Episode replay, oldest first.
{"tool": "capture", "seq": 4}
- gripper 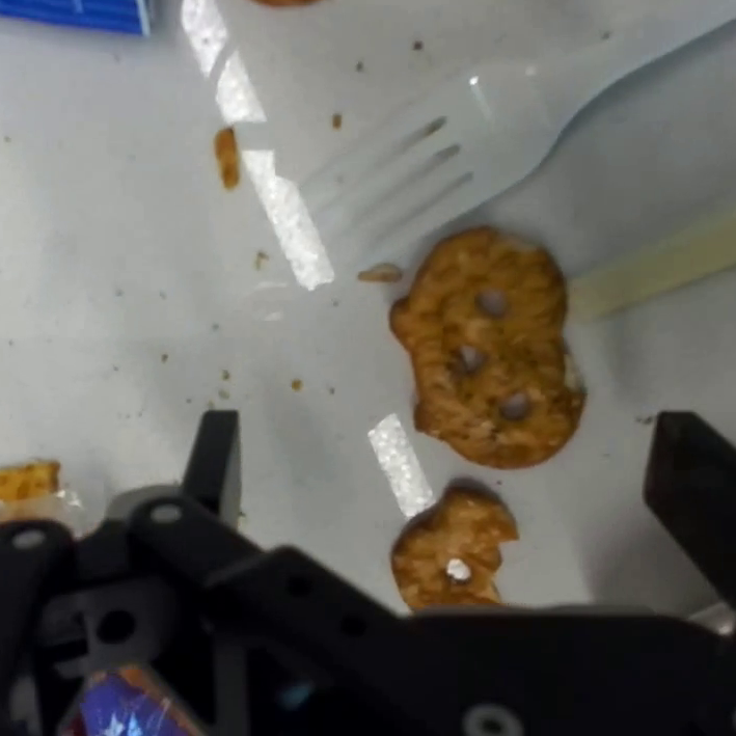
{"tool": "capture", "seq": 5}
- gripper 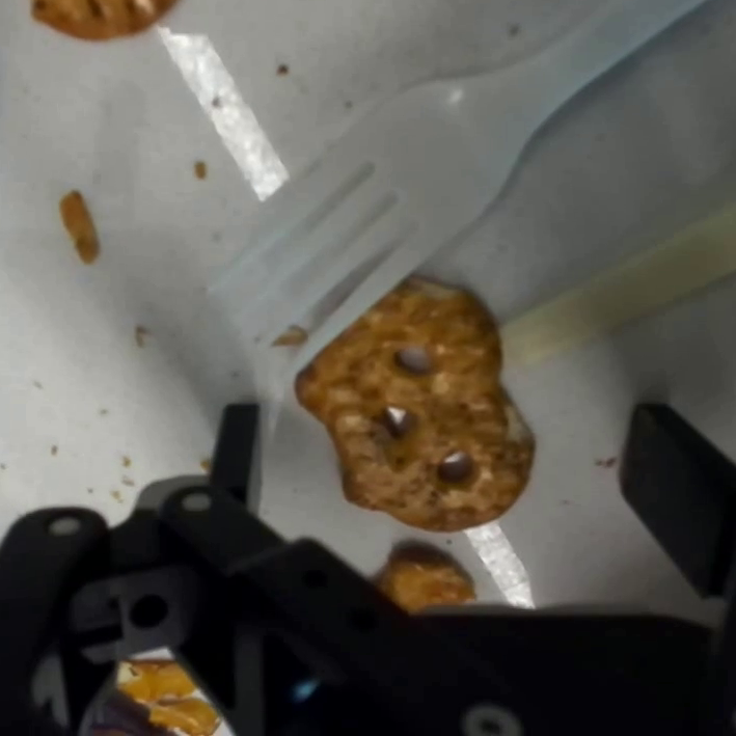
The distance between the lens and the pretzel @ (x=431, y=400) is 0.156 m.
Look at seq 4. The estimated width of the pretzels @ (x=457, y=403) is 0.036 m.
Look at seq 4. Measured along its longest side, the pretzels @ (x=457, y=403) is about 0.060 m.
